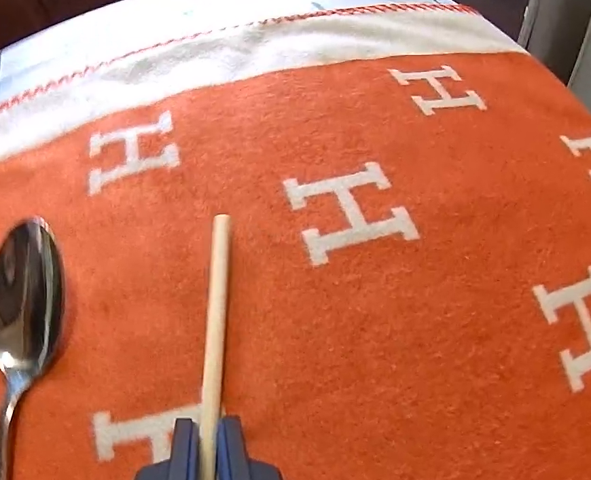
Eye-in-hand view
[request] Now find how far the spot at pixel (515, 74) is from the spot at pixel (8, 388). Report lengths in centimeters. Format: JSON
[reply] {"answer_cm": 33.9}
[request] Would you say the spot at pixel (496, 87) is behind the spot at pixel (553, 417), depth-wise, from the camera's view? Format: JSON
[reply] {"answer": true}
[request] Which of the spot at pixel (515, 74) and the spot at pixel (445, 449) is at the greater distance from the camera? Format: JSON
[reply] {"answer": "spot at pixel (515, 74)"}
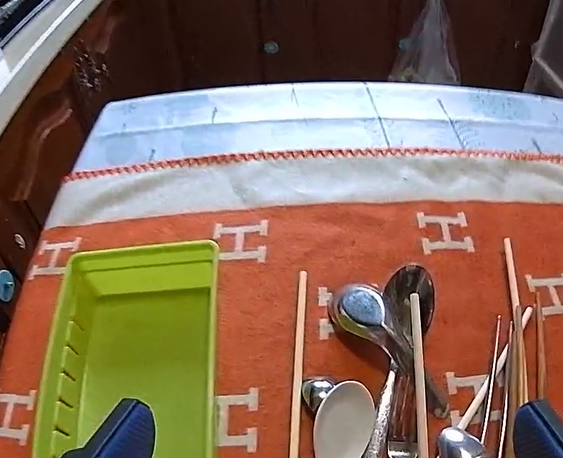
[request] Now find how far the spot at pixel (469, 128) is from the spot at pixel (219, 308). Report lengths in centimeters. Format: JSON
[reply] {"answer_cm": 34.3}
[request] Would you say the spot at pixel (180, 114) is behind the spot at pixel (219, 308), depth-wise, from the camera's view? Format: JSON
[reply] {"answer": true}
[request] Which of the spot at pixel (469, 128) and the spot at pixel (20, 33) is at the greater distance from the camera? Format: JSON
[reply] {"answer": "spot at pixel (20, 33)"}
